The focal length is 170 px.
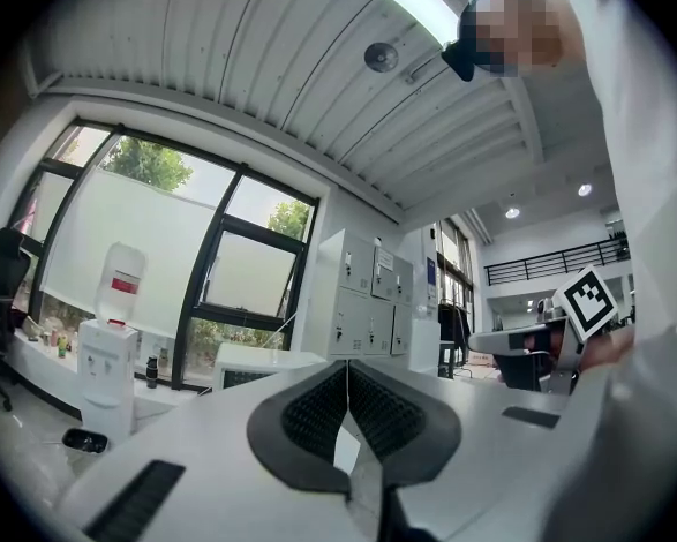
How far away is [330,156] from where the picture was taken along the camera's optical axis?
1.86 m

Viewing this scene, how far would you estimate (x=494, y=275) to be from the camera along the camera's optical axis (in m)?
5.15

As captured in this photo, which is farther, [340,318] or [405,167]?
[405,167]

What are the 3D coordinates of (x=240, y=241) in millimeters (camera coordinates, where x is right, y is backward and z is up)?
(-982, -1621, 299)

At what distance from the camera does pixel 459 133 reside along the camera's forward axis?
126.7 cm

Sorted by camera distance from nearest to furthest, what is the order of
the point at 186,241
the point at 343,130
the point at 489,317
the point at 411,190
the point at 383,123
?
the point at 186,241
the point at 383,123
the point at 343,130
the point at 411,190
the point at 489,317

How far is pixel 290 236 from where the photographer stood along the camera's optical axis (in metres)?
1.86

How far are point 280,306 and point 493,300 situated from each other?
7.10 metres

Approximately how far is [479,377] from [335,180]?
4.29 metres

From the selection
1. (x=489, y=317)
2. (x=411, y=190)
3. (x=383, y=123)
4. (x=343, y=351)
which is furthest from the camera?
(x=489, y=317)

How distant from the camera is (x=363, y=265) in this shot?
1.34 m

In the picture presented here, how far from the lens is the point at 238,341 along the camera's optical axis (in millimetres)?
1401

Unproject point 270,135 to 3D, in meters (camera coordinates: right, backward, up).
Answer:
(-0.690, -1.449, 1.362)

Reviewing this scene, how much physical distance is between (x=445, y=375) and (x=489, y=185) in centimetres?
262.9

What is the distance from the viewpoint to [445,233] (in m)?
4.47

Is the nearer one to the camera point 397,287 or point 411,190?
point 397,287

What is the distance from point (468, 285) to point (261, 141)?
21.225 ft

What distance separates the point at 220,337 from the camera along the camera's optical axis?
4.344 feet

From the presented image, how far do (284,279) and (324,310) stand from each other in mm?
838

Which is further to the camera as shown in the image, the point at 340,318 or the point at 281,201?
the point at 281,201

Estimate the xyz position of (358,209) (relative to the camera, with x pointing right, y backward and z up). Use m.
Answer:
(0.242, -2.118, 0.779)

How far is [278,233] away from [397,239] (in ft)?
5.47

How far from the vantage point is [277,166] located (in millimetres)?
1669
